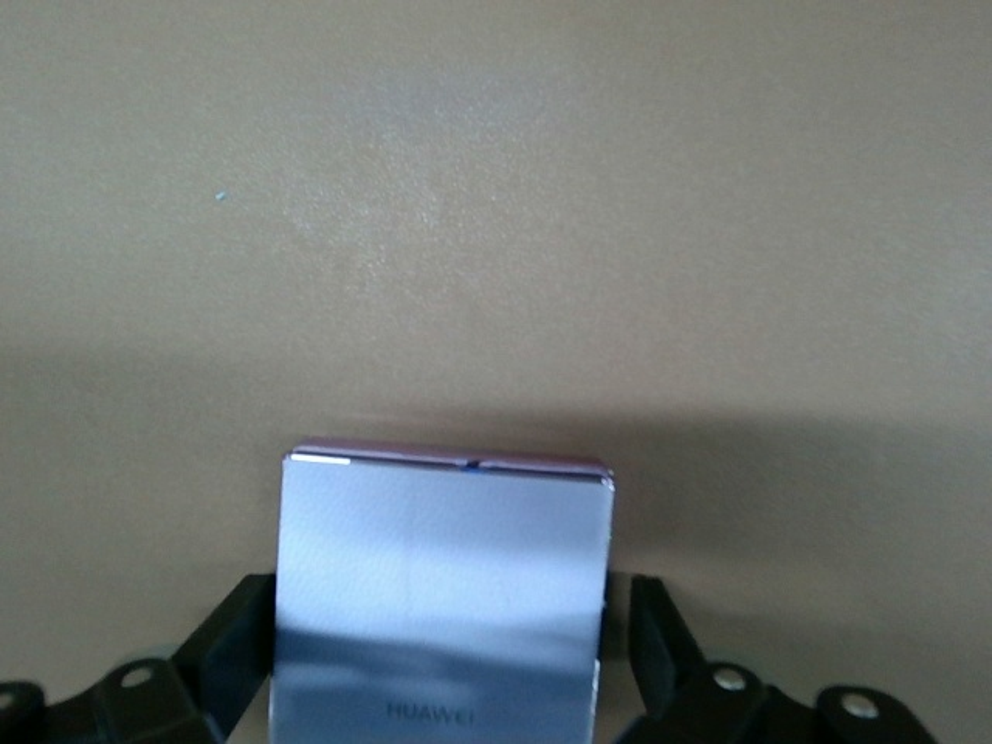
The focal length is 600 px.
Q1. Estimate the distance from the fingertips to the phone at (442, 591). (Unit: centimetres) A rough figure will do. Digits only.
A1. 3

